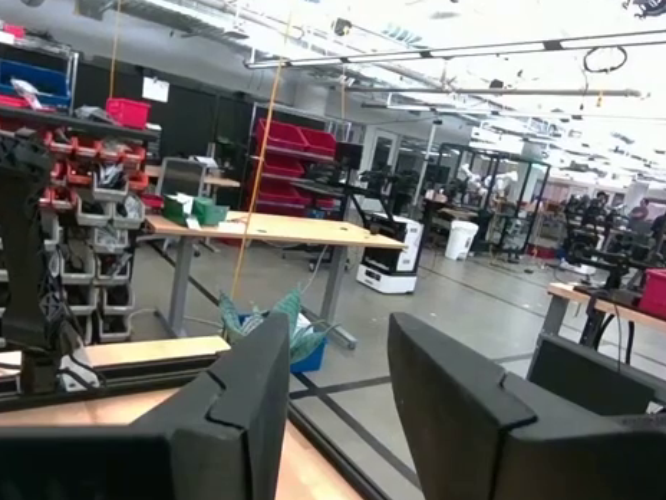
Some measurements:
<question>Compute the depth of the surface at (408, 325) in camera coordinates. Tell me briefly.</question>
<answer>Estimated at 0.10 m.</answer>
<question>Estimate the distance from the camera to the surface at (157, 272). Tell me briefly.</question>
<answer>I'd estimate 3.85 m.</answer>
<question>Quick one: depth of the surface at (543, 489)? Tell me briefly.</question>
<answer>0.05 m or so.</answer>
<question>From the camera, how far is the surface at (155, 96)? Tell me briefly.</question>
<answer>About 4.67 m from the camera.</answer>
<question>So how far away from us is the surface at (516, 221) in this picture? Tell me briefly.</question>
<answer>Its depth is about 6.39 m.</answer>
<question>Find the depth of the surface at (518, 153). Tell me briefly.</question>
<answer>That's 6.25 m.</answer>
